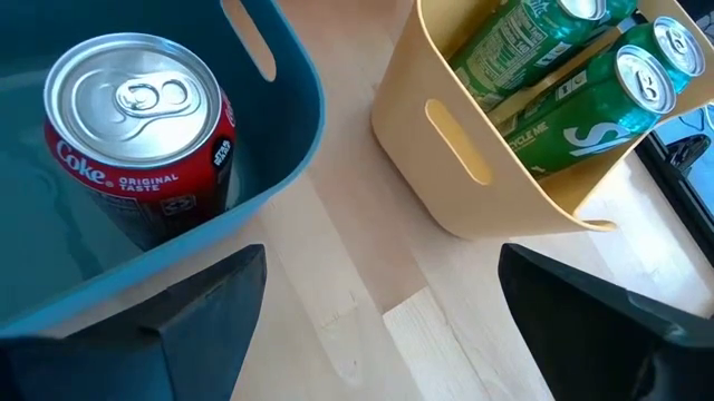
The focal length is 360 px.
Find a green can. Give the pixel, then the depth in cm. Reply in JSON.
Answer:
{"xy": [580, 106], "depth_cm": 25.7}

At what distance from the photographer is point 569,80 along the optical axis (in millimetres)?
268

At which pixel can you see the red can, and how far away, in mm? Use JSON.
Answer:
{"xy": [140, 134], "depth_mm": 127}

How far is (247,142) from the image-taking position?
256mm

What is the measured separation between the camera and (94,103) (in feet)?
0.406

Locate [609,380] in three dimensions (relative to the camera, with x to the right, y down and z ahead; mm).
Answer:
(49, 35, 69)

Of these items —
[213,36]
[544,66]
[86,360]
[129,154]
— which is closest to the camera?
[86,360]

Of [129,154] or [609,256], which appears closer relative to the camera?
[129,154]

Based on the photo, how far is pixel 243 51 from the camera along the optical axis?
205mm

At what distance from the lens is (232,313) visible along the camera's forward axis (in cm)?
8.0

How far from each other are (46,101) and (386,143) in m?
0.212

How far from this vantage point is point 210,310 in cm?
7.0

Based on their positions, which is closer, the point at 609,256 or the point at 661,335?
the point at 661,335

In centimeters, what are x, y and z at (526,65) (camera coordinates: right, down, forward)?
(13.1, -10.5, 27.9)

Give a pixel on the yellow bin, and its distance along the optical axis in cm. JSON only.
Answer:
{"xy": [469, 157], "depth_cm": 23.1}

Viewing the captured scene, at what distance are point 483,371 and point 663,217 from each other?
0.304 m

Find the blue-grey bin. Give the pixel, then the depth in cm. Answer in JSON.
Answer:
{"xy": [292, 134], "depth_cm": 19.4}

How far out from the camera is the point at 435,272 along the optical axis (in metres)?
0.287

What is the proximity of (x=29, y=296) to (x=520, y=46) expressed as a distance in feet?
1.155

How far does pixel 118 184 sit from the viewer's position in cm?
12.6

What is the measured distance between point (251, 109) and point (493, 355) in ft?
0.838
